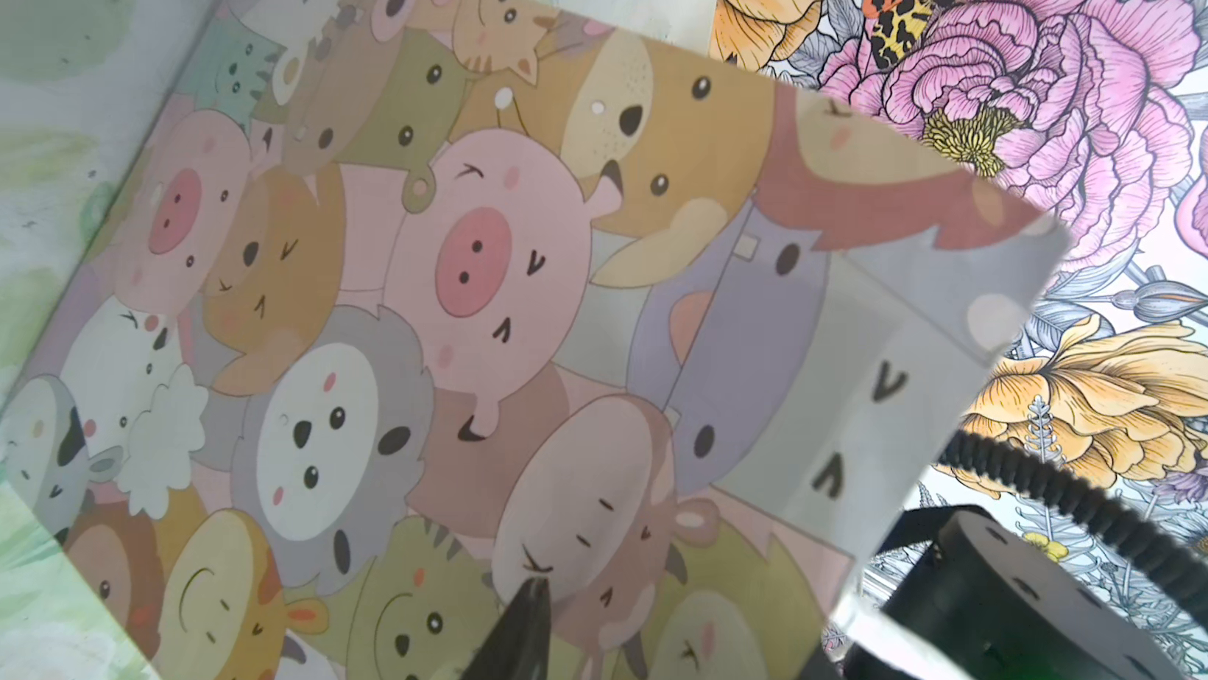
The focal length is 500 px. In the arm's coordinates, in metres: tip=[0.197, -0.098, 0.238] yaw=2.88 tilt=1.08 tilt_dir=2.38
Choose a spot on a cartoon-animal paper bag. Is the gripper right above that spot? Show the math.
Cartoon-animal paper bag: pixel (498, 281)
Where the gripper would land: (366, 397)
Gap right in the image ≈ 0.029 m
Gap up in the image ≈ 0.026 m
Image right, in the arm's axes = (cos(yaw), sin(yaw)) = (cos(2.88), sin(2.88)) = (-0.966, 0.259)
Image up, in the arm's axes = (-sin(yaw), cos(yaw)) = (-0.259, -0.966)
Move = gap right × image right + gap up × image up = 0.029 × (-0.966, 0.259) + 0.026 × (-0.259, -0.966) = (-0.035, -0.018) m
New position = tip + move = (0.197, -0.098) + (-0.035, -0.018) = (0.162, -0.116) m
Distance to move = √((-0.035)² + (-0.018)²) = 0.039 m
Lined up (within 0.02 m)? 0.039 ≥ 0.02, so no
